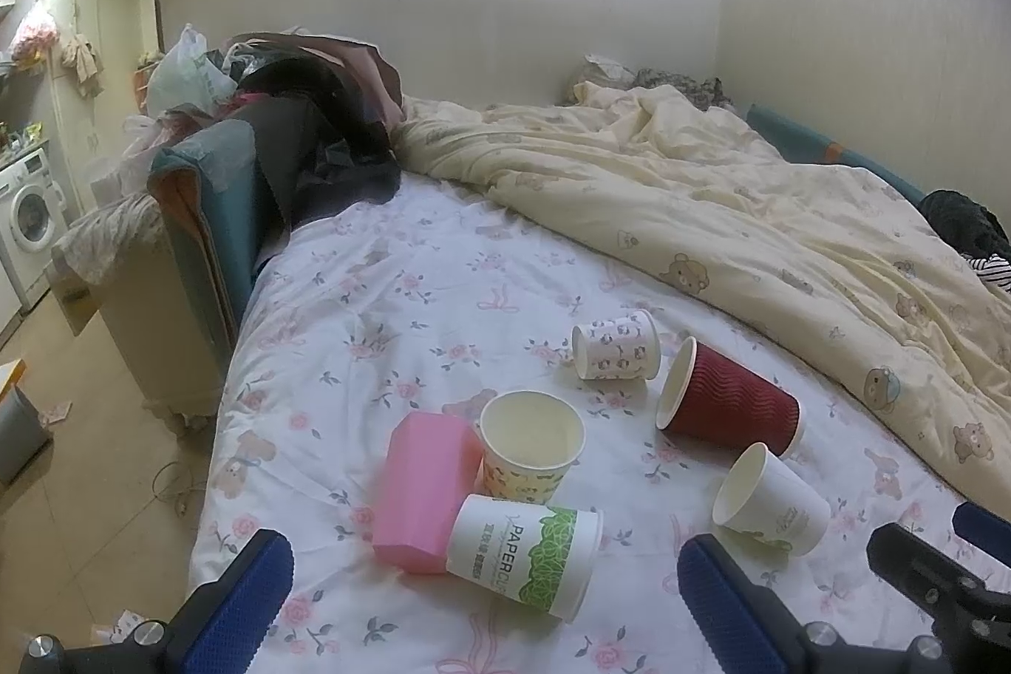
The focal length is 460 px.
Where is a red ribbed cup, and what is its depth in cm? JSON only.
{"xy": [729, 405], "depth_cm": 33.8}
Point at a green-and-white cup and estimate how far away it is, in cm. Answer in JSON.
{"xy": [526, 556], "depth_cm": 23.9}
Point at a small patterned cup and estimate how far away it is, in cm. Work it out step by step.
Location: (615, 346)
Opposite edges: (615, 317), (617, 380)
Size in the image = √((617 - 615)² + (380 - 317)²) = 63 px
Actual size ≈ 5.9 cm
Distance from the camera = focal length · actual size / size in the image = 460 · 5.9 / 63 = 43.1 cm
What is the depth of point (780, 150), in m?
1.01
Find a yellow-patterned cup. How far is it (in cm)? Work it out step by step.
Location: (532, 445)
Opposite edges: (483, 447), (583, 447)
Size in the image = 583 - 483 = 100 px
Actual size ≈ 6.5 cm
Distance from the camera = focal length · actual size / size in the image = 460 · 6.5 / 100 = 29.9 cm
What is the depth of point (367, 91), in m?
0.95
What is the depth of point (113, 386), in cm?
106.6
